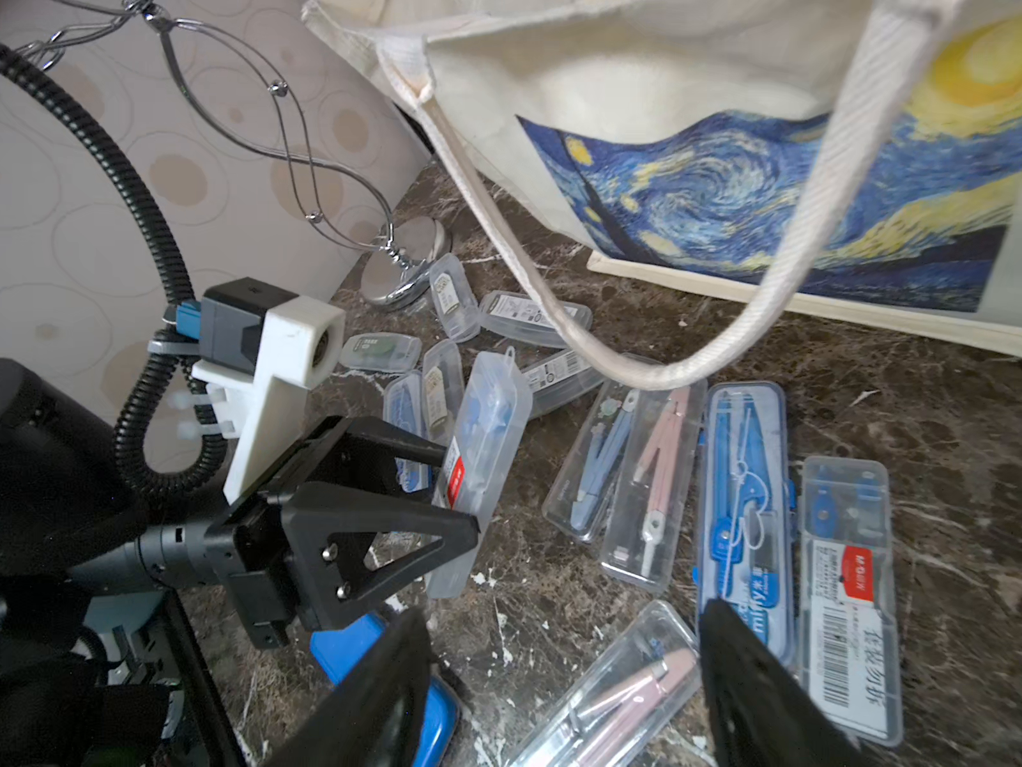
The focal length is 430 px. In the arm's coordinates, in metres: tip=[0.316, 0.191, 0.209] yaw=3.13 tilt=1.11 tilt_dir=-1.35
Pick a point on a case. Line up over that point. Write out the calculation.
Case: at (847, 605)
Spot straight below the gripper: (713, 666)
Offset right in the picture ≈ 0.073 m
Offset up in the picture ≈ 0.023 m
Picture right, in the arm's axes = (cos(yaw), sin(yaw)) = (cos(3.13), sin(3.13)) = (-1.000, 0.012)
Picture up, in the arm's axes = (-sin(yaw), cos(yaw)) = (-0.012, -1.000)
Move = offset right * picture right + offset up * picture up = 0.073 * (-1.000, 0.012) + 0.023 * (-0.012, -1.000) = (-0.073, -0.022) m
New position = tip + move = (0.316, 0.191) + (-0.073, -0.022) = (0.243, 0.169) m
Length of the move = sqrt((-0.073)^2 + (-0.022)^2) = 0.076 m
Lined up already (within 0.02 m)? 0.076 >= 0.02, so no
